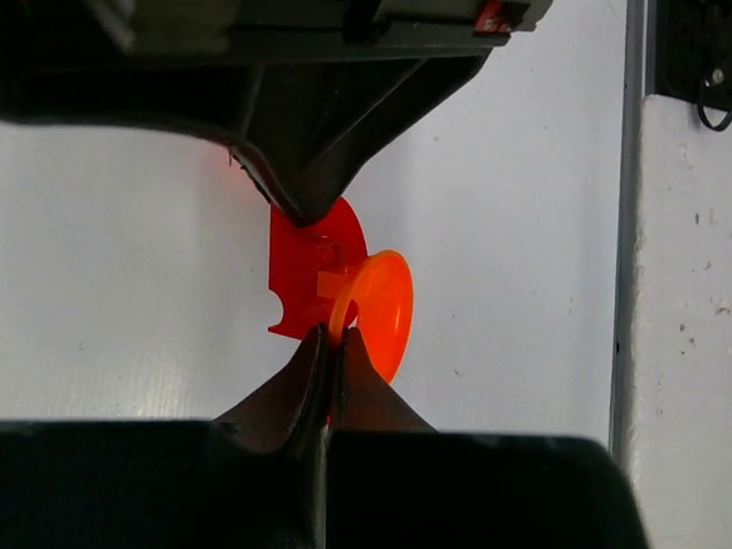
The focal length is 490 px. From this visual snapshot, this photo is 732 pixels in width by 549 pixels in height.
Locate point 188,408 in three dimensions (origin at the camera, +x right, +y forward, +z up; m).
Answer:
(-0.095, 0.260, -0.072)

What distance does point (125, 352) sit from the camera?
10.06 inches

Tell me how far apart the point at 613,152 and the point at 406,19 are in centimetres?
31.5

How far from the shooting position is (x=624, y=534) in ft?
0.10

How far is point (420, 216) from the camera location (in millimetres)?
303

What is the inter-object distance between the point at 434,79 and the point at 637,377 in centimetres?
28.6

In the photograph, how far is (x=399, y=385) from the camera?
0.949ft

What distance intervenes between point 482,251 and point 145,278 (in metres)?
0.20

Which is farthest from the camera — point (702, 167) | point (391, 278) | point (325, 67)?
point (702, 167)

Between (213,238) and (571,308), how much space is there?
228 mm

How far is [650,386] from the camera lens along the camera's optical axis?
1.065 ft

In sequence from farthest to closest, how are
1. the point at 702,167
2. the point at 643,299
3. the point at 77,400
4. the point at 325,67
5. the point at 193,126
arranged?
the point at 702,167
the point at 643,299
the point at 77,400
the point at 325,67
the point at 193,126

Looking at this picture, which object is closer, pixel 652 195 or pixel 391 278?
pixel 391 278

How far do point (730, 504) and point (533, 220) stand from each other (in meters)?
0.23

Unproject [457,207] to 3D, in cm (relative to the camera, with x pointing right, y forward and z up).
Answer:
(5.7, 30.9, 4.2)

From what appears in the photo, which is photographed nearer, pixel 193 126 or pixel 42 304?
pixel 193 126

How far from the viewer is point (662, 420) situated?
1.061 feet

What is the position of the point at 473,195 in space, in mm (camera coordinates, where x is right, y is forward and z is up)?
(68, 313, 50)

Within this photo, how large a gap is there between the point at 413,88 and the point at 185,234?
0.19m

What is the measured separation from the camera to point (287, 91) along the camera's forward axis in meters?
0.10

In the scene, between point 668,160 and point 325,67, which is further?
point 668,160

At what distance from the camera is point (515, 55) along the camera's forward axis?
33.1 cm

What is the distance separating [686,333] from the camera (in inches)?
13.20
